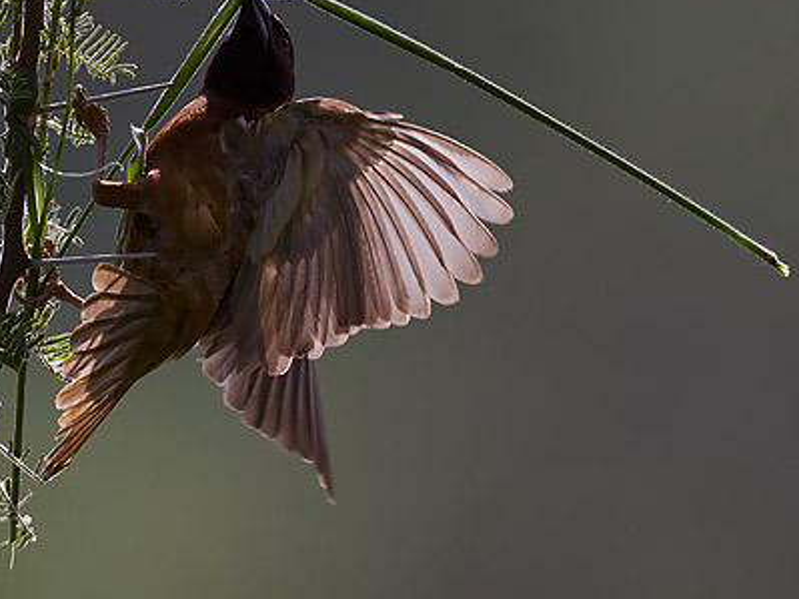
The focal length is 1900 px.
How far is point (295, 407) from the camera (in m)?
0.552
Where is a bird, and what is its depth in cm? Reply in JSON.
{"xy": [273, 245], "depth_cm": 53.1}
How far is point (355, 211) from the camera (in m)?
0.528
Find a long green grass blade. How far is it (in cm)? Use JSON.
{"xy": [517, 105], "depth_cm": 44.7}
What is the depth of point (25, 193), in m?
0.446
